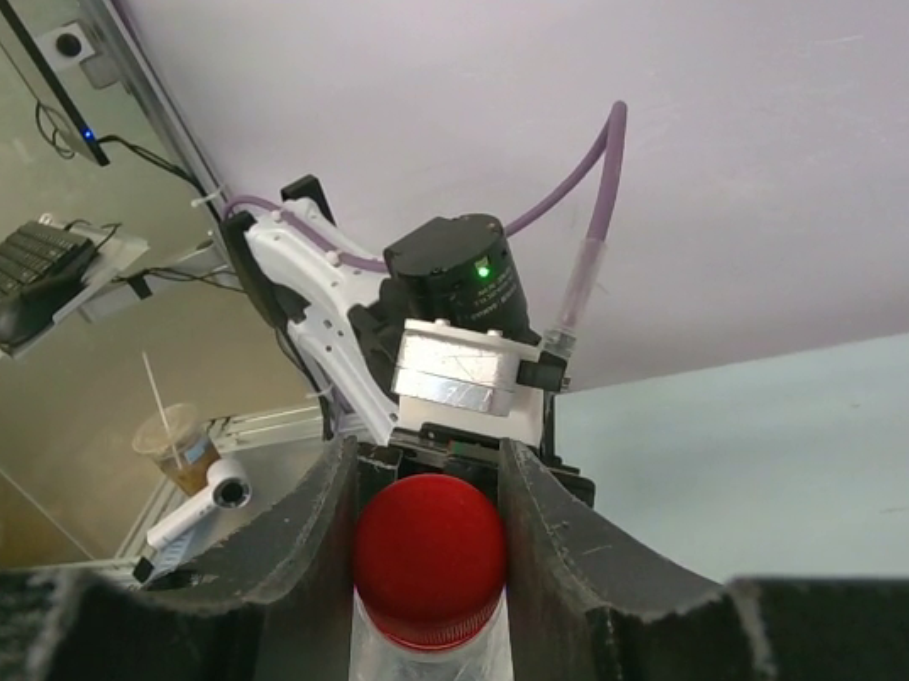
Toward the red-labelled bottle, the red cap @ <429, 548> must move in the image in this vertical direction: down.
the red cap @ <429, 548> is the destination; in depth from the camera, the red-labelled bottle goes closer
